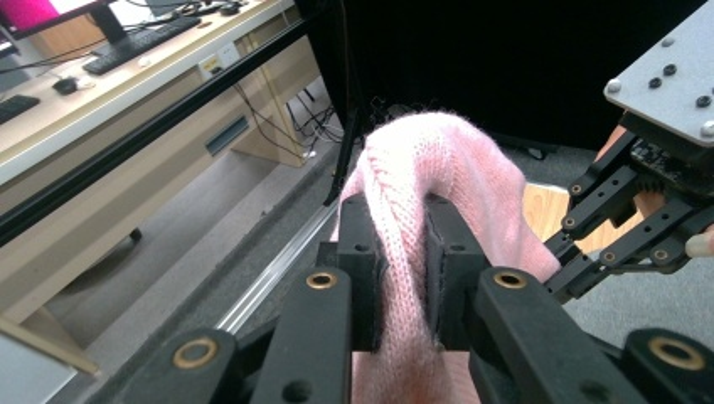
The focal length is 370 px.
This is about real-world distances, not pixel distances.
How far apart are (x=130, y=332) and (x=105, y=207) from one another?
1.610 feet

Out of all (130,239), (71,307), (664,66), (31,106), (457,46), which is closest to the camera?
(664,66)

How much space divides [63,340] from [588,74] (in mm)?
1992

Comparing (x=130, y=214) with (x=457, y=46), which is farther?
(x=457, y=46)

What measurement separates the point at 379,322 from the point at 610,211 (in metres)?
0.20

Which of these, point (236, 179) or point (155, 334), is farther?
point (236, 179)

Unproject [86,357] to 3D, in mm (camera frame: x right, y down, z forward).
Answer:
(-940, 540, 1258)

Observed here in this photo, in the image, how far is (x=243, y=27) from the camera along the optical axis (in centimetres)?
133.7

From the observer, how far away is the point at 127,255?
1.64 m

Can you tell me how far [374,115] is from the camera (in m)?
1.63

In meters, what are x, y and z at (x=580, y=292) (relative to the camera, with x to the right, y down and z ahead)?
(0.129, 0.052, 0.211)

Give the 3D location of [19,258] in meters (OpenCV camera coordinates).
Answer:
(-0.942, 0.157, 1.011)

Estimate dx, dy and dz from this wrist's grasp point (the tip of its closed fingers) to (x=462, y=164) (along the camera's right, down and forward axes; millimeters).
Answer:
(25, -20, 7)

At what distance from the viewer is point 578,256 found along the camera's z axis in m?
0.21

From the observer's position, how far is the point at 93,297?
1499mm

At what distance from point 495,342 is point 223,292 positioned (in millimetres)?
1435

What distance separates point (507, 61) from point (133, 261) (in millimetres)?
1735

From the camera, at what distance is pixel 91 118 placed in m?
1.03

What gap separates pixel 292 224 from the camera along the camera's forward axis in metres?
1.54

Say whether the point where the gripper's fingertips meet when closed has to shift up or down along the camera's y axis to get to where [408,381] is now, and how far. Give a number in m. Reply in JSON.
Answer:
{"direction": "down", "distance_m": 0.035}

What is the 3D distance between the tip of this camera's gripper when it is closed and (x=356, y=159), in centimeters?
169.0

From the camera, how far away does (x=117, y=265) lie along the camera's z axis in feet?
5.26

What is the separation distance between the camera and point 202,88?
96.9 centimetres

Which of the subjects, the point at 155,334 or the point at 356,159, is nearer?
the point at 155,334

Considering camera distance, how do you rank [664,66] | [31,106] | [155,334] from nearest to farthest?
[664,66], [31,106], [155,334]

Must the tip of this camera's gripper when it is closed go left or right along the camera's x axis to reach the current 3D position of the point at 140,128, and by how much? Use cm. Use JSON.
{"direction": "left", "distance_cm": 53.0}

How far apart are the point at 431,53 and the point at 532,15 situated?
40.8 cm
